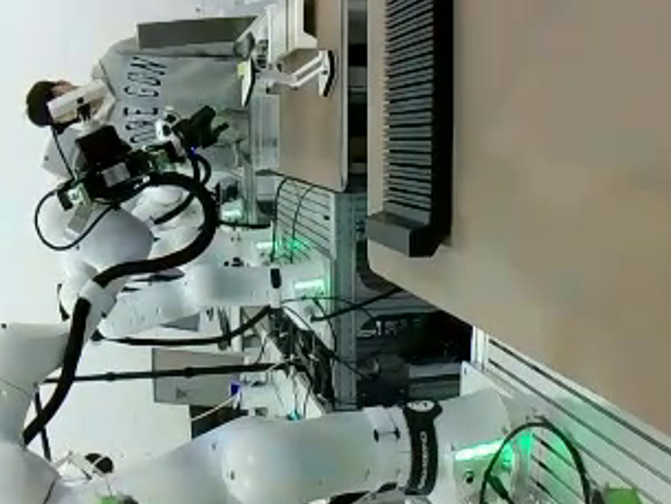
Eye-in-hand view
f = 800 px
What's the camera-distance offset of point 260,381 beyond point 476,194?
2.12 m

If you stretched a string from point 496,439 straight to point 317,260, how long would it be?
1.27 m

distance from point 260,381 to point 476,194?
2.23 m

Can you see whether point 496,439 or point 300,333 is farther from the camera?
point 300,333

